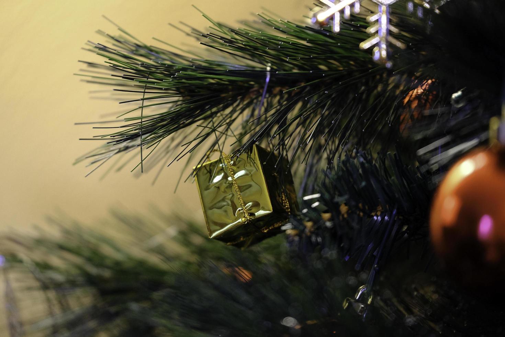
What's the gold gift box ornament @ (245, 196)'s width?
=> about 30mm
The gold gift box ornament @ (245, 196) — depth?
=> about 230mm
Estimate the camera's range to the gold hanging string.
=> about 230mm
